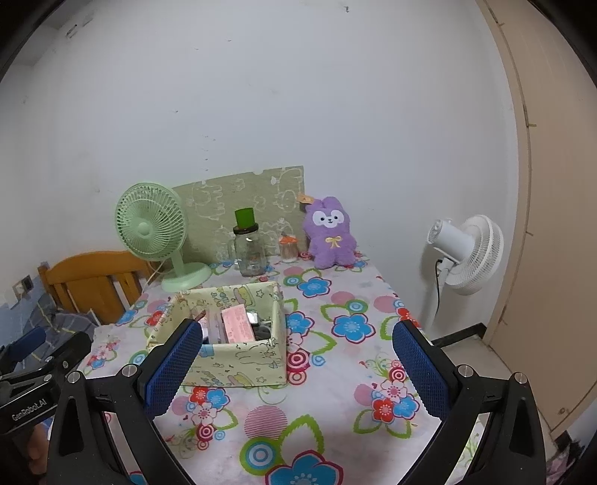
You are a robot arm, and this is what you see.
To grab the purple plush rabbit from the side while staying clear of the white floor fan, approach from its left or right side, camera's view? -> Left.
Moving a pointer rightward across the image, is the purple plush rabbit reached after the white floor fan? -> No.
